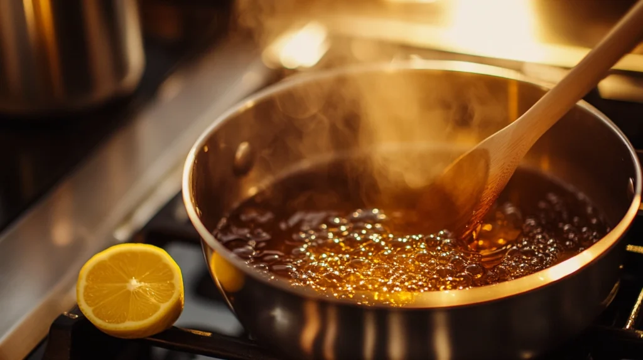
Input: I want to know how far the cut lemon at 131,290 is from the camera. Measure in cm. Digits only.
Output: 57.2
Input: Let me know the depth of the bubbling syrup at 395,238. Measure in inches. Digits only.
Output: 24.7
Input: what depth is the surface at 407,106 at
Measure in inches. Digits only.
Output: 29.2
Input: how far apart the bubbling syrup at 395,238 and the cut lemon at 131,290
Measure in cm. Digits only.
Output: 15.8
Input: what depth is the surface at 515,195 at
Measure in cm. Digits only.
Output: 67.6
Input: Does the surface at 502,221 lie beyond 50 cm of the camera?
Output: Yep
